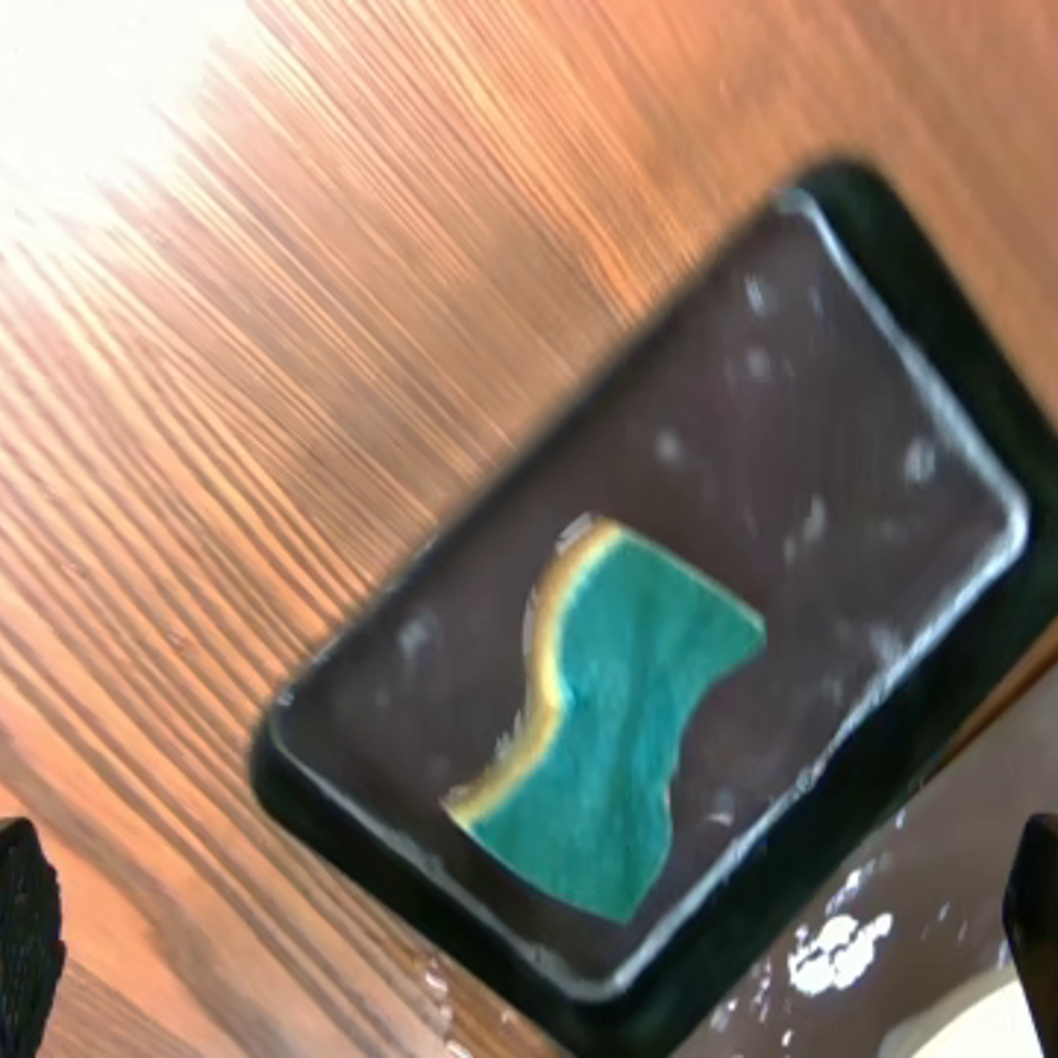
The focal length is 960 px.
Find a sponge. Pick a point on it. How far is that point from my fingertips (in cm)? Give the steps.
Where the fingertips would meet: at (524, 869), depth ~ 9.5 cm
Sponge: at (606, 721), depth ~ 33.3 cm
Ahead = object depth - fingertip depth = 33.3 - 9.5 = 23.8 cm
Right of the fingertips ~ 2.6 cm
Down from the fingertips ~ 3.3 cm
Straight-line distance = sqrt(ahead**2 + right**2 + down**2) = sqrt(23.8**2 + 2.6**2 + 3.3**2) = 24.2 cm
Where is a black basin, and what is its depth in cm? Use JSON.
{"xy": [974, 501], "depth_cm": 36.0}
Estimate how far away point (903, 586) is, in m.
0.359
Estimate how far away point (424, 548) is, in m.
0.311
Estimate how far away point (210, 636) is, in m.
0.296
